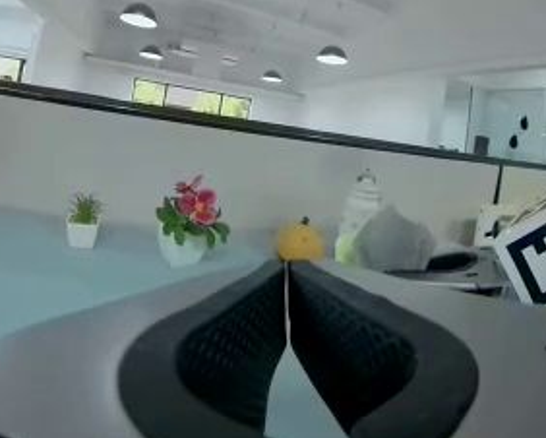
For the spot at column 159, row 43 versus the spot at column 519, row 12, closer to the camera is the spot at column 519, row 12.
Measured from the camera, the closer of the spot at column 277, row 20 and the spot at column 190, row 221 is the spot at column 190, row 221.
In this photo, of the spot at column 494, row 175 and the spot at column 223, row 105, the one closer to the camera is the spot at column 494, row 175.
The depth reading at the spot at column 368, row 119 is 4.97 meters.
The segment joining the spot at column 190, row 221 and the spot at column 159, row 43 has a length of 6.17 meters.
